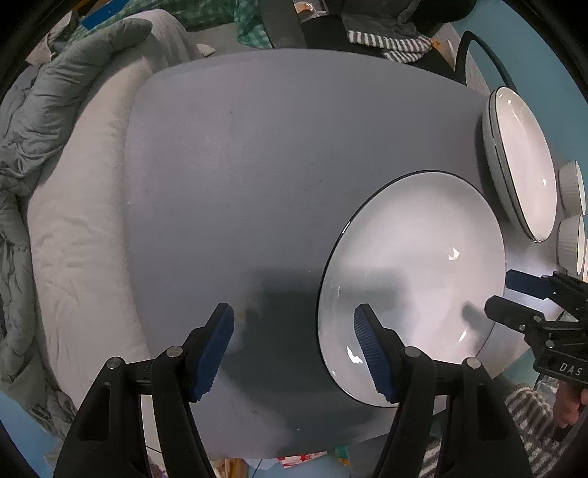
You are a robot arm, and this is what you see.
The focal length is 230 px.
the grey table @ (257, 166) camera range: 13.2 cm
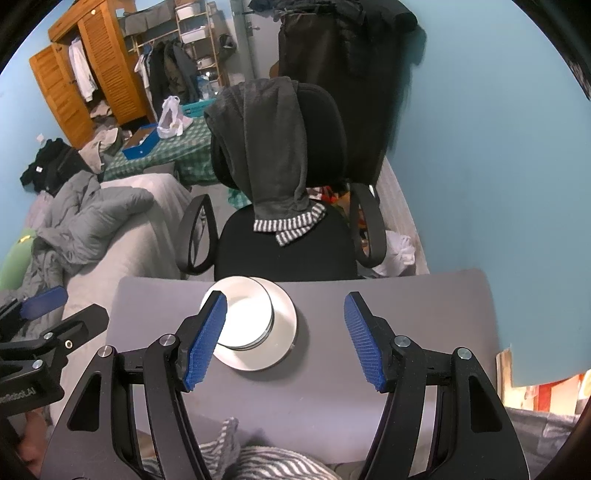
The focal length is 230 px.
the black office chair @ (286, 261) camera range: 70.4 cm
